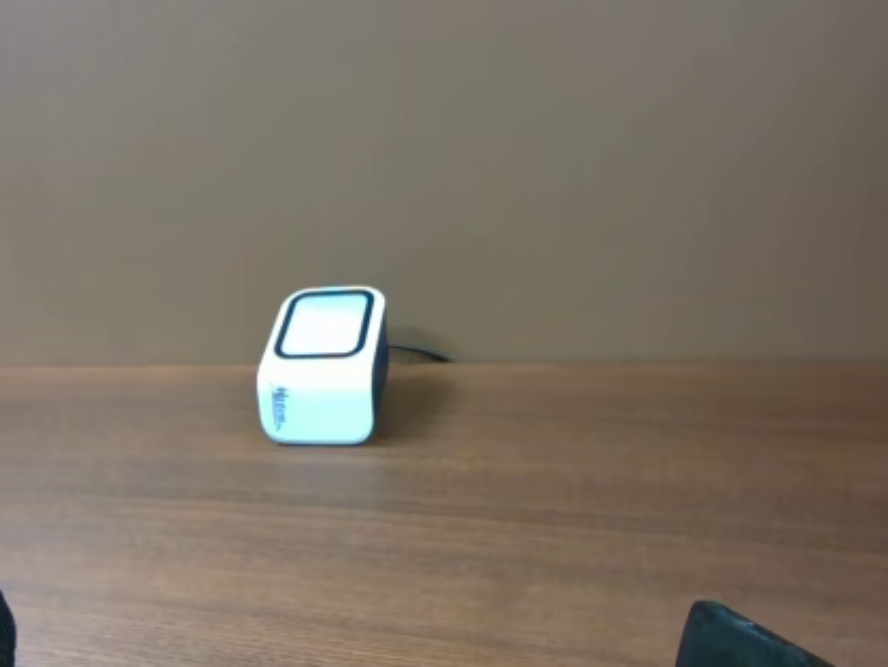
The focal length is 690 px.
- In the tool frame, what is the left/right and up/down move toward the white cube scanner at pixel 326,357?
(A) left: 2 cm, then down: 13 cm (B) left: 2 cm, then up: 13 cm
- A
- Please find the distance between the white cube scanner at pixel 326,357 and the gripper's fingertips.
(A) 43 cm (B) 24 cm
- A
